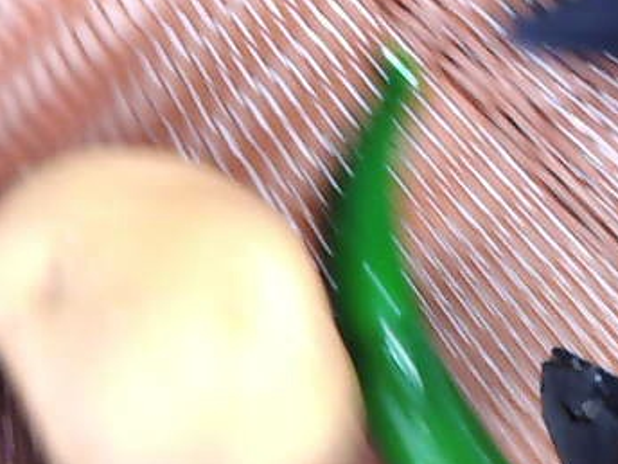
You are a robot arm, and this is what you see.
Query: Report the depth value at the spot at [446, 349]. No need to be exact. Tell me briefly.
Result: 23 cm or so.
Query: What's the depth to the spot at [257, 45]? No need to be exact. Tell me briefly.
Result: Maybe 22 cm.
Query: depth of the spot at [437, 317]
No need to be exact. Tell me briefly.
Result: Approximately 23 cm.
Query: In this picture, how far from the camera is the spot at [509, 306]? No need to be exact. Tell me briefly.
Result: Estimated at 23 cm.
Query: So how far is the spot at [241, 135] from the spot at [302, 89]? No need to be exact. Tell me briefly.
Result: Around 2 cm, point to point.
